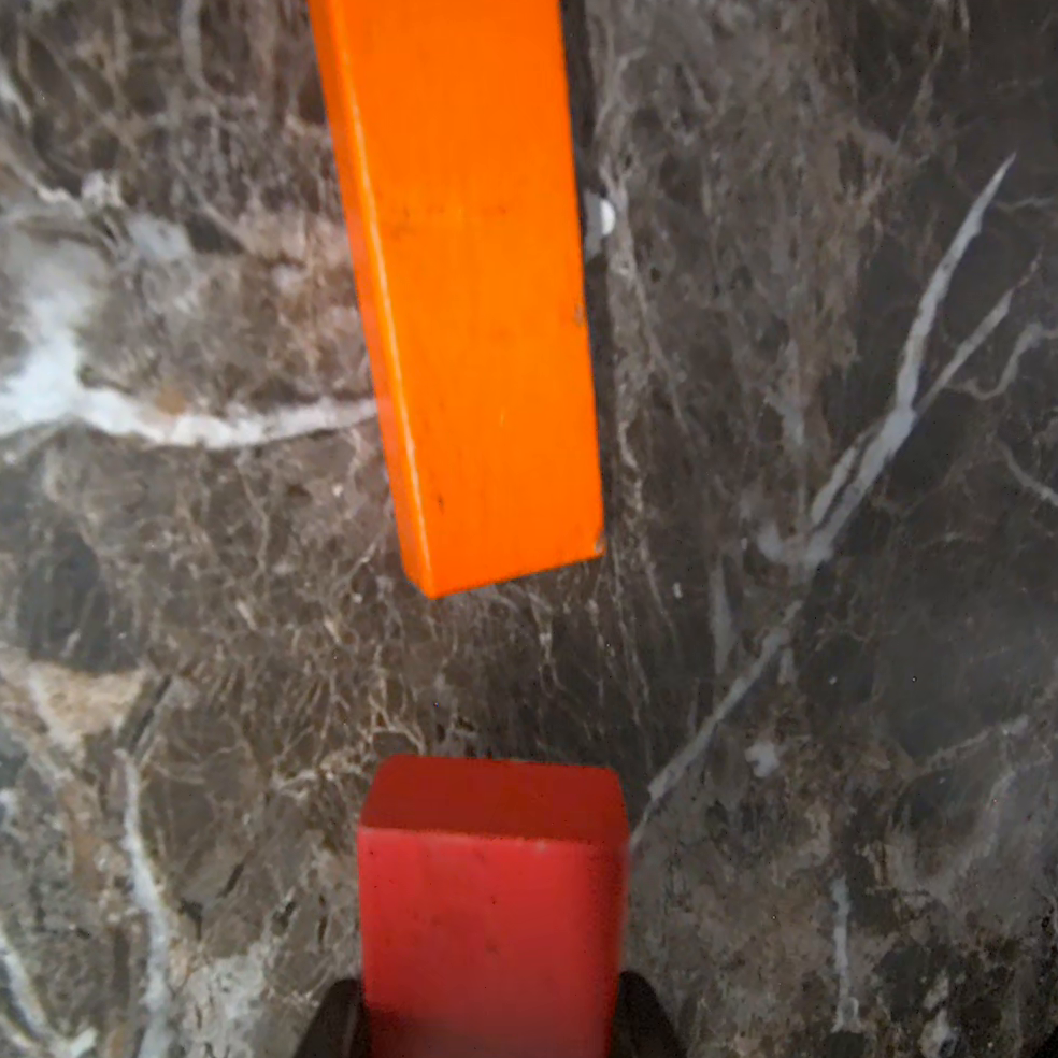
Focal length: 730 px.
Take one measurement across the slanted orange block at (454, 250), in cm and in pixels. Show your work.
Real span ≈ 3.0 cm
Edge pixels: (354, 266), (578, 231)
Apparent span = √((578 - 354)² + (266 - 231)²) = 227 px
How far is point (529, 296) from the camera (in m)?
0.097
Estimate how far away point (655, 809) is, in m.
0.143
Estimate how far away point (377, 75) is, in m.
0.085
